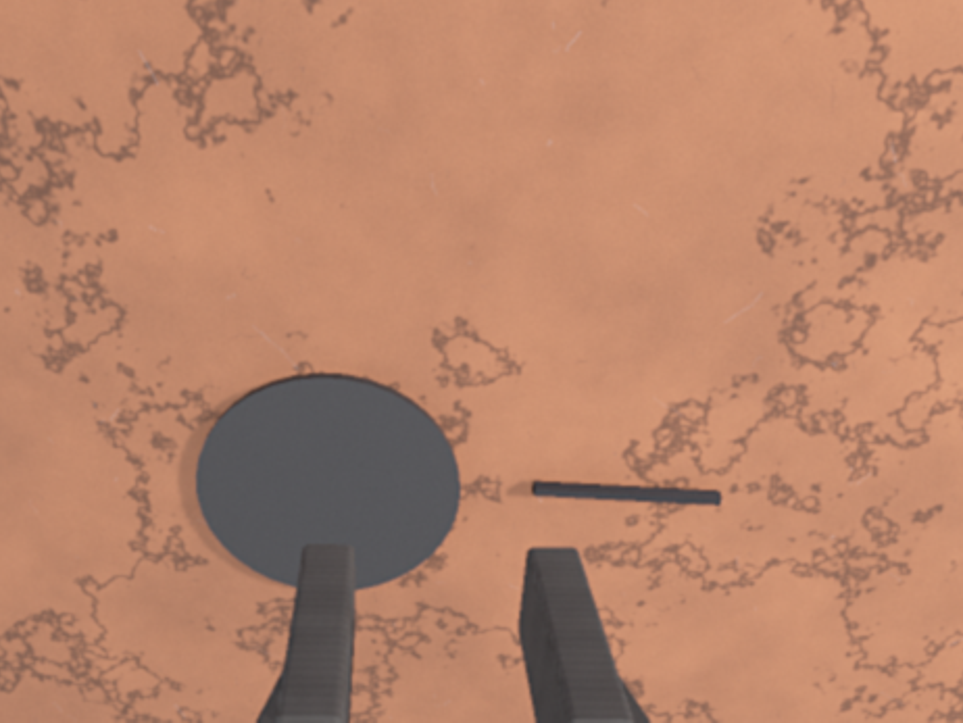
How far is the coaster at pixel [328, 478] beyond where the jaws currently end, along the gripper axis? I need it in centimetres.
11.5 cm along the approach axis.
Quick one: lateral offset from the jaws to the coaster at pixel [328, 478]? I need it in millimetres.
Roughly 32 mm to the left.
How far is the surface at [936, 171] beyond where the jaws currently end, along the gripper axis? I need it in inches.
4.6 in or so.
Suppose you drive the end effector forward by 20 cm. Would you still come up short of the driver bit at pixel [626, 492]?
Nope.
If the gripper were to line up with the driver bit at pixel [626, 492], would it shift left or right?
That's right.
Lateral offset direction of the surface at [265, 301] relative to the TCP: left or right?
I'd say left.
